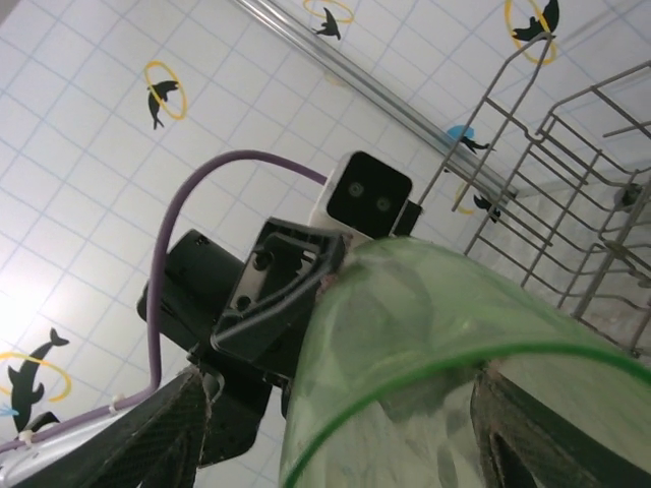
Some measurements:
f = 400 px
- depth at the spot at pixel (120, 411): 32.3 centimetres
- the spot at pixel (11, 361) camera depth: 69.0 centimetres
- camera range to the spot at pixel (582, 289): 45.7 centimetres
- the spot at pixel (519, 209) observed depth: 74.0 centimetres
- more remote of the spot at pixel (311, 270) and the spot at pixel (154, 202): the spot at pixel (154, 202)
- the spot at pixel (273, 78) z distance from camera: 76.5 centimetres
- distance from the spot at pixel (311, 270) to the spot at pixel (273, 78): 71.6 centimetres
